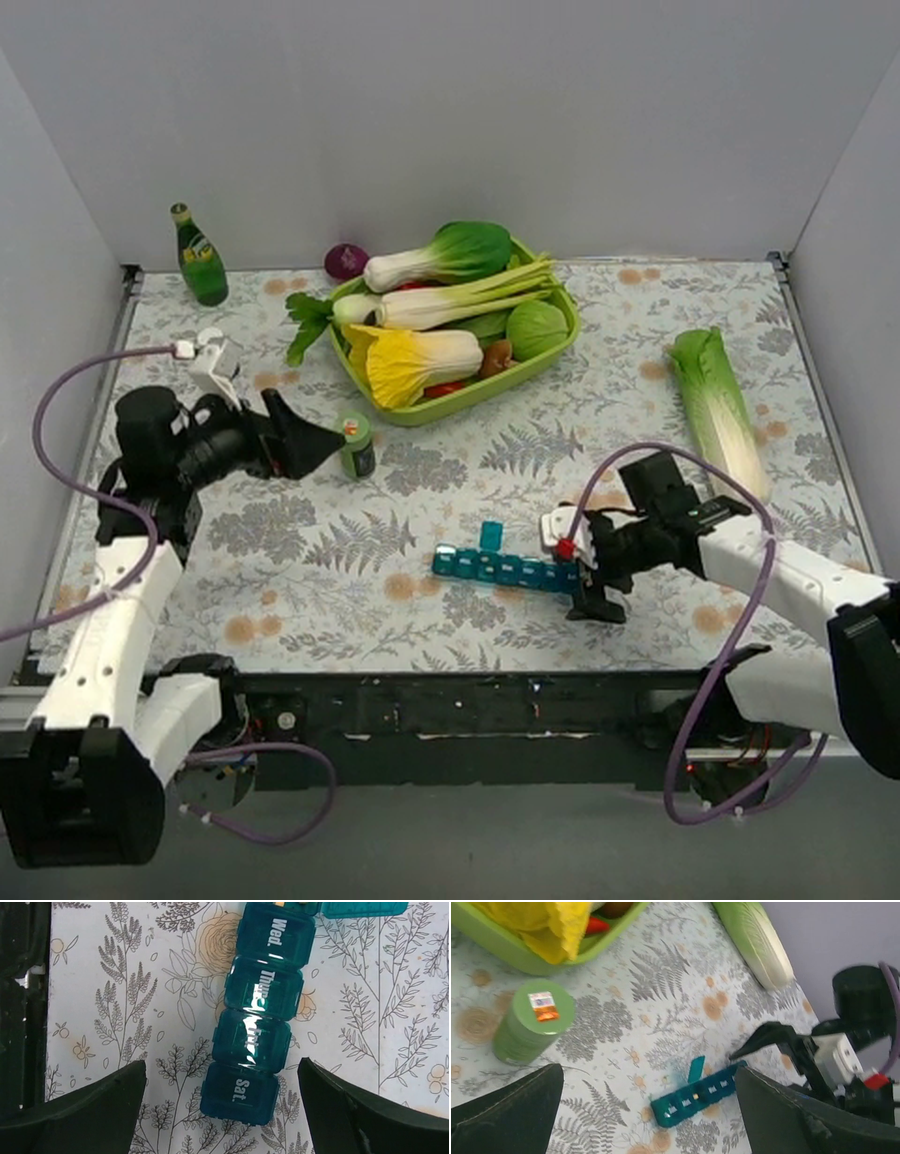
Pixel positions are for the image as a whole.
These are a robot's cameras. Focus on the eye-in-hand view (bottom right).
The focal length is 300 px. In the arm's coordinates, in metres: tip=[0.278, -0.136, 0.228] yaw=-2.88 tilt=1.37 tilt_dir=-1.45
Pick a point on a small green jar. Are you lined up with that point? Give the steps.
Small green jar: pixel (533, 1021)
Where the gripper would land if it went straight down: (536, 1126)
Error right in the image: about -0.042 m
Error up in the image: about 0.060 m
Image right, in the arm's axes = (cos(yaw), sin(yaw)) = (cos(-2.88), sin(-2.88)) = (-0.966, -0.259)
Image up, in the arm's axes = (-sin(yaw), cos(yaw)) = (0.259, -0.966)
Move = error right * image right + error up * image up = -0.042 * (-0.966, -0.259) + 0.060 * (0.259, -0.966) = (0.056, -0.047) m
Goal = tip + move = (0.278, -0.136) + (0.056, -0.047) = (0.334, -0.183) m
Distance to move = sqrt(0.056^2 + (-0.047)^2) = 0.073 m
Lined up (within 0.02 m)? 0.073 >= 0.02, so no
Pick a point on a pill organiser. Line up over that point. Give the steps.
Pill organiser: pixel (697, 1095)
Where the gripper would land if it went straight down: (536, 1126)
Error right in the image: about 0.203 m
Error up in the image: about 0.058 m
Image right, in the arm's axes = (cos(yaw), sin(yaw)) = (cos(-2.88), sin(-2.88)) = (-0.966, -0.259)
Image up, in the arm's axes = (-sin(yaw), cos(yaw)) = (0.259, -0.966)
Move = error right * image right + error up * image up = 0.203 * (-0.966, -0.259) + 0.058 * (0.259, -0.966) = (-0.181, -0.109) m
Goal = tip + move = (0.278, -0.136) + (-0.181, -0.109) = (0.097, -0.245) m
Distance to move = sqrt((-0.181)^2 + (-0.109)^2) = 0.211 m
Already lined up (within 0.02 m)? 0.211 >= 0.02, so no
